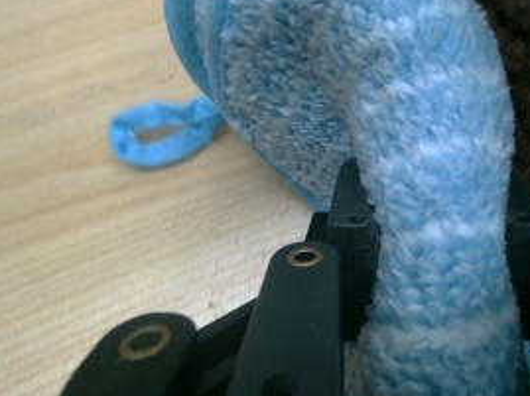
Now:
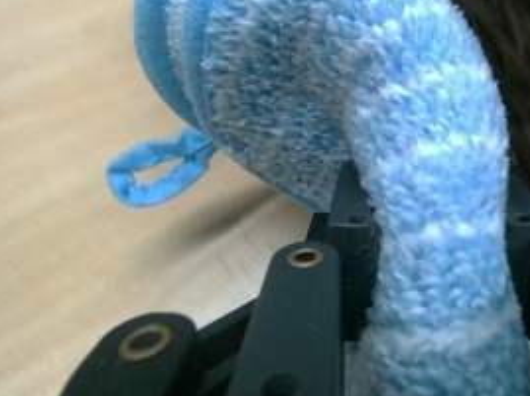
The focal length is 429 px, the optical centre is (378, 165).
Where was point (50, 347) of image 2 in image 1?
out of view
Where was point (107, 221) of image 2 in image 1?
hidden
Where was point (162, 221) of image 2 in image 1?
hidden
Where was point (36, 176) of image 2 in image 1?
[112, 267]
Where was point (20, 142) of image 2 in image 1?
[96, 209]
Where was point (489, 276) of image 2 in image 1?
moved
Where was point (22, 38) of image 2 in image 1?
[113, 48]
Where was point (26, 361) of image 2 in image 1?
out of view
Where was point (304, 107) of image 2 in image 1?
moved
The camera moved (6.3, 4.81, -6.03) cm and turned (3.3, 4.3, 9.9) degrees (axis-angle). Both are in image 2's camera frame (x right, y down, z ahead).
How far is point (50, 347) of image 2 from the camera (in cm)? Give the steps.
Same point in image 1: out of view, so can't triangulate
Estimated depth ≈ 15.2 cm
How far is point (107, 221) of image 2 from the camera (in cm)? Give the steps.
Same point in image 1: hidden, so can't triangulate
Estimated depth ≈ 17.3 cm
